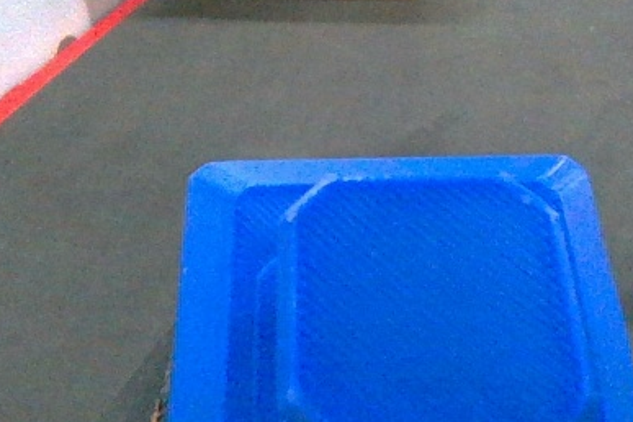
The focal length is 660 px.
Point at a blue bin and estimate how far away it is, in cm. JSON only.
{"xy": [406, 380], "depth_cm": 6.2}
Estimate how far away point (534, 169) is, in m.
0.074
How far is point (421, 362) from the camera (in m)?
0.063
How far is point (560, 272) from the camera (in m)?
0.068
